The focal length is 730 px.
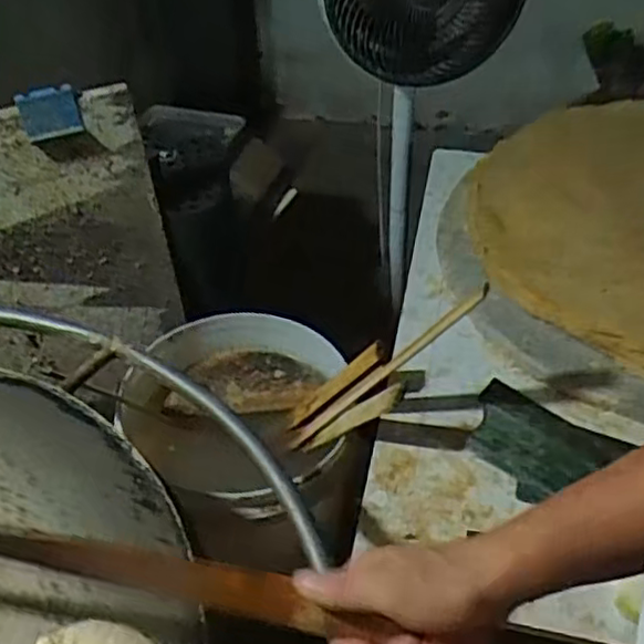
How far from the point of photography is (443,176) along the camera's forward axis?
117.2cm

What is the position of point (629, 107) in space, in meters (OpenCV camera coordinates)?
(0.487, -0.340, 1.182)

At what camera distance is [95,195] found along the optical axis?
0.941 meters

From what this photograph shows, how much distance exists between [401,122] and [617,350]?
0.674 meters

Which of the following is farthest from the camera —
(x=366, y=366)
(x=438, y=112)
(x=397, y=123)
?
(x=438, y=112)

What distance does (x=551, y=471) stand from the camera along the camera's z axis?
30.02 inches

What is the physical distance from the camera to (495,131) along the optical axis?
2398 millimetres

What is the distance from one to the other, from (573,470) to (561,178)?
507 mm

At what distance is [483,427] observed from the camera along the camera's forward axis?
809 millimetres

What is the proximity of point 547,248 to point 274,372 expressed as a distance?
405 millimetres

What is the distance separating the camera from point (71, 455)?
600 mm

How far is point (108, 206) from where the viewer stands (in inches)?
37.65

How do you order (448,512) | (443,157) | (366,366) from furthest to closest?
(443,157)
(366,366)
(448,512)

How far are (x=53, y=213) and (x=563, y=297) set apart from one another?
66.1 cm

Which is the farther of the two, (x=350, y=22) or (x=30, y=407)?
(x=350, y=22)

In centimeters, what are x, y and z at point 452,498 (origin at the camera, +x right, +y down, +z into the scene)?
(13.5, 18.4, 77.4)

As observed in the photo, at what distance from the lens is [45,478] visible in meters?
0.584

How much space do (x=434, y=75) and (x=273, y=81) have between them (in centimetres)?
170.5

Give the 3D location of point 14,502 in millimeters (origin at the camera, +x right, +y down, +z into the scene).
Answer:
(-242, 143, 572)

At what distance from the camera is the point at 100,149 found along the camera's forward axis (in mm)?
916

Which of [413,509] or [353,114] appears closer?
[413,509]

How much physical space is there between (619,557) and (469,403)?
18.48 inches

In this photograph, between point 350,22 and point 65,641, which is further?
point 350,22
